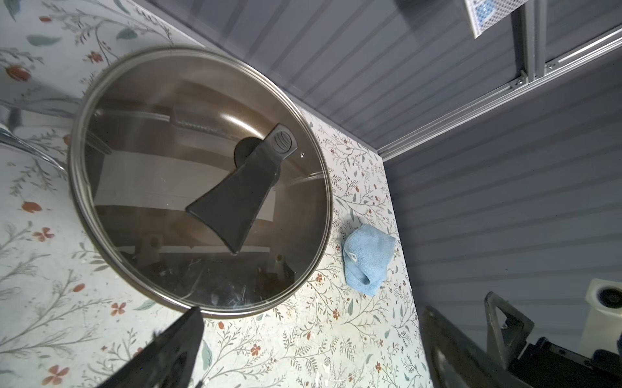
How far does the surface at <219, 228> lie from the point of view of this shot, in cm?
13.8

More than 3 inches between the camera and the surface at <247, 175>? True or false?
True

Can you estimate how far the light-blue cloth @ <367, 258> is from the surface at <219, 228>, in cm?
36.6

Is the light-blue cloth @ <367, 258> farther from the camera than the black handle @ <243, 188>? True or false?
True

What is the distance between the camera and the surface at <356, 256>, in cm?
44.8

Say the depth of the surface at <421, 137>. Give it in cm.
77.1

